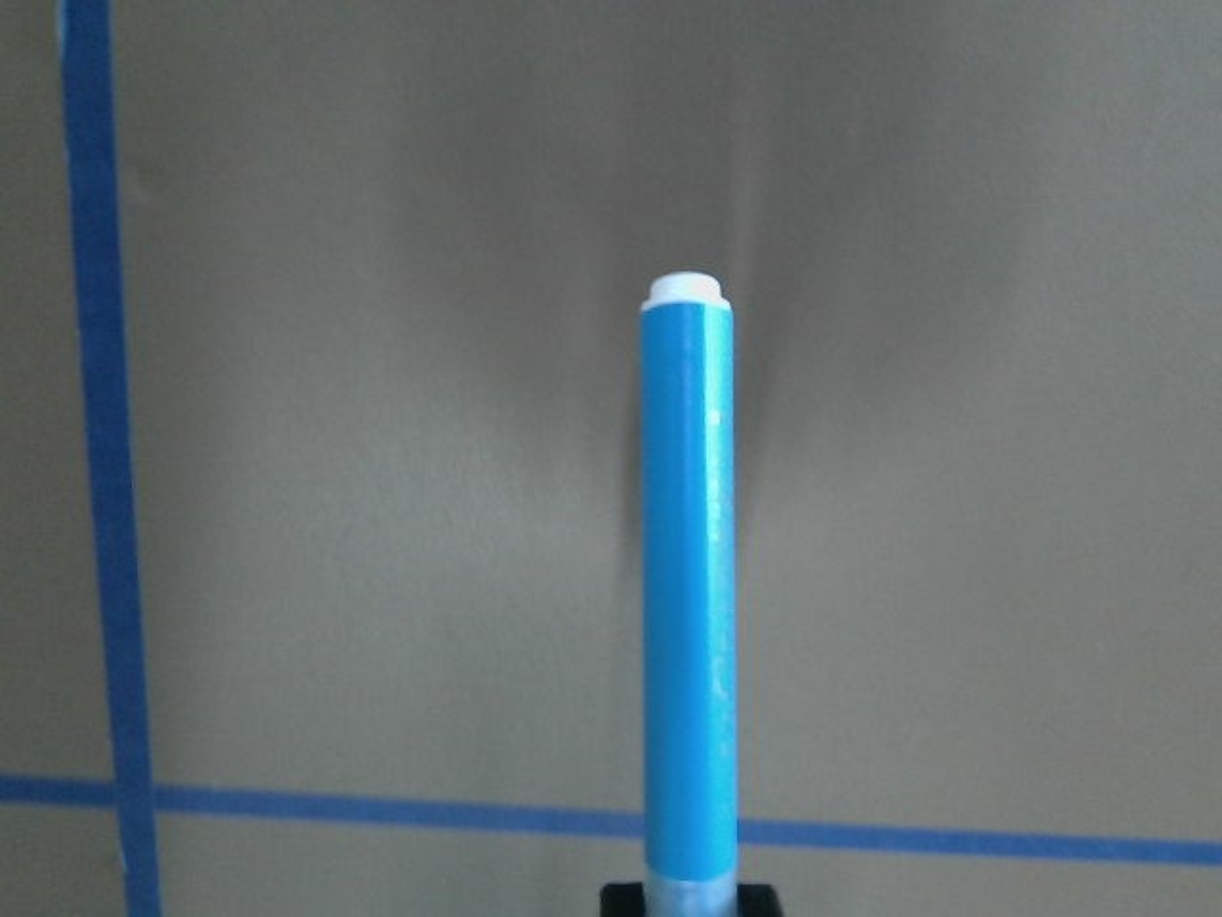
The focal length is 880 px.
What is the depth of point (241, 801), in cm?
26.1
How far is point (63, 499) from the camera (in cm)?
22.3
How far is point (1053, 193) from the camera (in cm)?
21.0
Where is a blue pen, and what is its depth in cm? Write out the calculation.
Location: (684, 314)
Edges: (645, 595), (734, 594)
Size in pixels = sqrt((734 - 645)^2 + (595 - 594)^2) = 89 px
Real size ≈ 1.4 cm
Depth = focal length * real size / size in pixels = 880 * 1.4 / 89 = 13.8 cm
